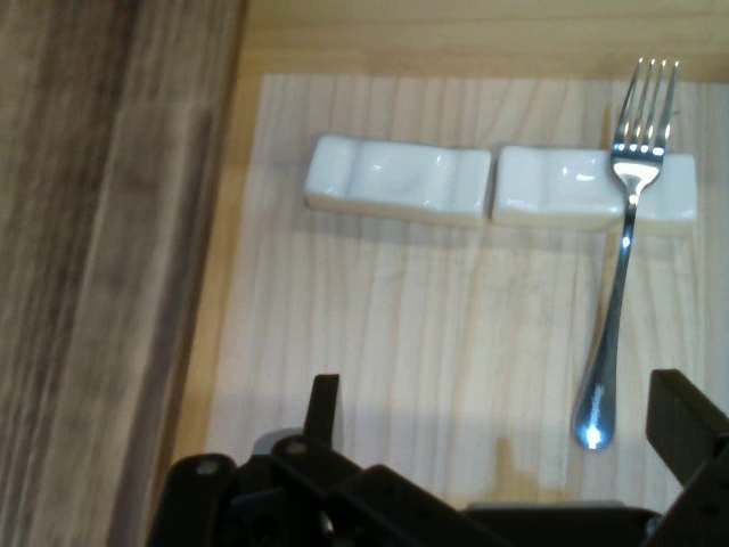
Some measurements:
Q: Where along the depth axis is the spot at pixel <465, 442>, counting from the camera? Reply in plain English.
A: The estimated depth of the spot at pixel <465, 442> from the camera is 38 centimetres.
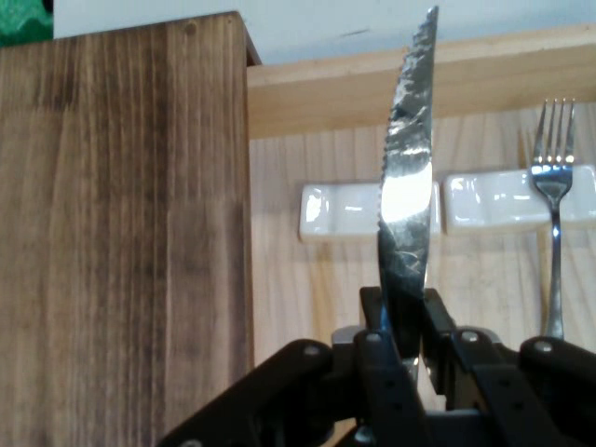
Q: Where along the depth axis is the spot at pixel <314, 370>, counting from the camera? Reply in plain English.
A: The estimated depth of the spot at pixel <314, 370> from the camera is 13 centimetres.
